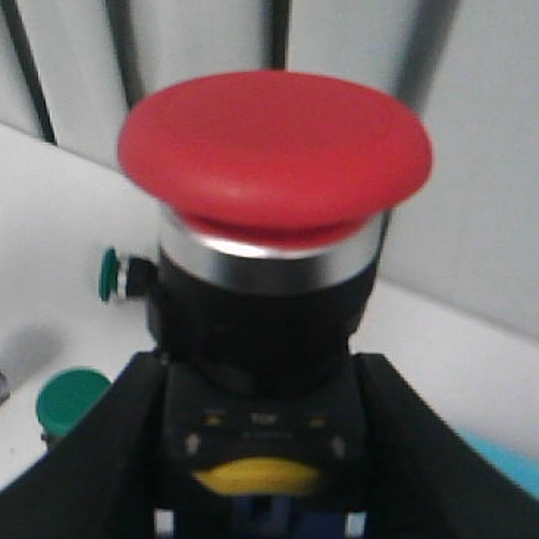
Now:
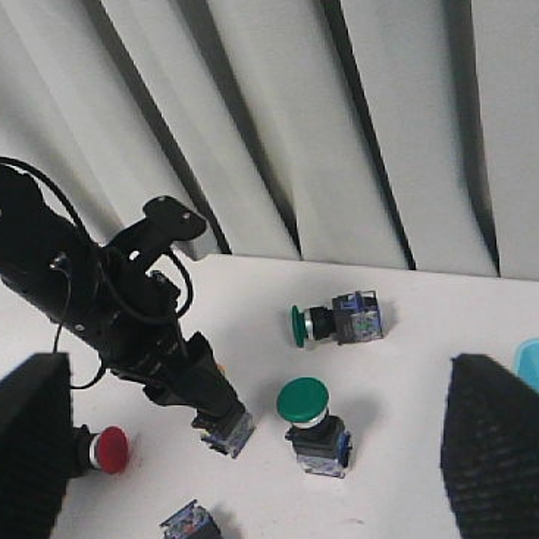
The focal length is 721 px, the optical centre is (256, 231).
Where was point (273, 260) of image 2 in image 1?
[106, 171]
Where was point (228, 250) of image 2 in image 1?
[51, 138]
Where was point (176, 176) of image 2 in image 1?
[3, 21]
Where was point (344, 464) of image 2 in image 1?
hidden
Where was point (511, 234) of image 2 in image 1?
[405, 238]
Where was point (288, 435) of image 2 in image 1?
[45, 435]
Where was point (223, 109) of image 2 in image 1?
out of view
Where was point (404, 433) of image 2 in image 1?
hidden
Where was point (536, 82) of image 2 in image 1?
[523, 67]
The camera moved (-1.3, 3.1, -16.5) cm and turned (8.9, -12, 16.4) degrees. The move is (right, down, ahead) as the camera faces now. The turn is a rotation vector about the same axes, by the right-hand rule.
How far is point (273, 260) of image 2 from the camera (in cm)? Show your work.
Match in image 1: (106, 171)
Lens distortion: small
Without the rotation = (106, 171) rotated by (-8.9, 12, -16.4) degrees = (262, 305)
Shift in y = 305 - 260 = 45 px
Pixels from centre = 305 - 231 = 74 px
Depth = (focal length · move down - pixels from centre · move ahead) / shift = (721 · 3.1 - 74 · (-16.5)) / 45 = (2235.1 - (-1221)) / 45 = 3456.1 / 45 = 76.8 cm
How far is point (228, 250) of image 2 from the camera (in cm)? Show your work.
Match in image 1: (51, 138)
Lens distortion: small
Without the rotation = (51, 138) rotated by (-8.9, 12, -16.4) degrees = (205, 289)
Shift in y = 289 - 250 = 39 px
Pixels from centre = 289 - 231 = 58 px
Depth = (focal length · move down - pixels from centre · move ahead) / shift = (721 · 3.1 - 58 · (-16.5)) / 39 = (2235.1 - (-957)) / 39 = 3192.1 / 39 = 81.8 cm
